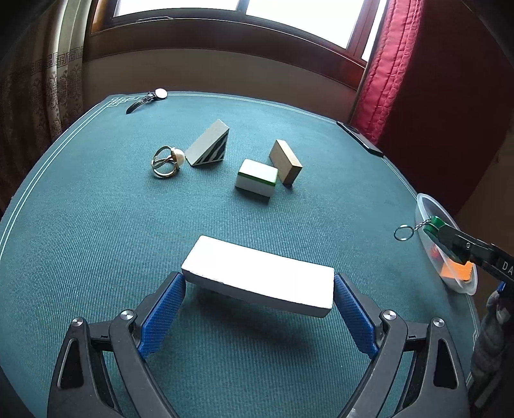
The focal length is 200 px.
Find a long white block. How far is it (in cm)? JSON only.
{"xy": [258, 274], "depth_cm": 10.9}
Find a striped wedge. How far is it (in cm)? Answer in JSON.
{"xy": [208, 149], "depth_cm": 20.5}
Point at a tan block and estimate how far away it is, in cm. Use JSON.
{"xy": [285, 160], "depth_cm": 22.1}
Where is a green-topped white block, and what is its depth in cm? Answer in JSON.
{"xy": [257, 177], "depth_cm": 19.1}
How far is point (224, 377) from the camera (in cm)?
9.1
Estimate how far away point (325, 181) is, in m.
0.26
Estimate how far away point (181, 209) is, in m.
0.17
